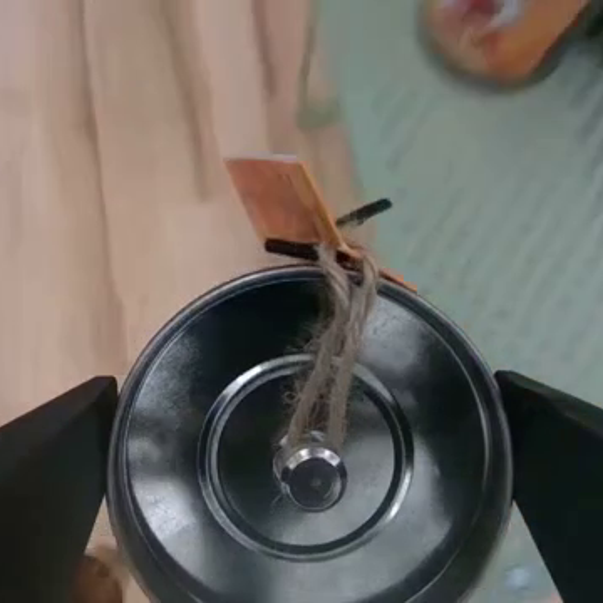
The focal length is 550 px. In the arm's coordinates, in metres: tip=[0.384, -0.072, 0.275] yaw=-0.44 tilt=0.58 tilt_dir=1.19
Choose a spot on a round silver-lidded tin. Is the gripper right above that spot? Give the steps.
Round silver-lidded tin: pixel (307, 439)
Where the gripper would land: (304, 398)
Error right in the picture ≈ -0.001 m
Error up in the picture ≈ -0.008 m
Picture right, in the arm's axes = (cos(yaw), sin(yaw)) = (cos(-0.44), sin(-0.44)) = (0.905, -0.426)
Picture up, in the arm's axes = (-sin(yaw), cos(yaw)) = (0.426, 0.905)
Move = error right × picture right + error up × picture up = -0.001 × (0.905, -0.426) + (-0.008) × (0.426, 0.905) = (-0.004, -0.007) m
Goal = tip + move = (0.384, -0.072) + (-0.004, -0.007) = (0.380, -0.079) m
Distance to move = √((-0.004)² + (-0.007)²) = 0.008 m
Lined up (within 0.02 m)? 0.008 < 0.02, so yes
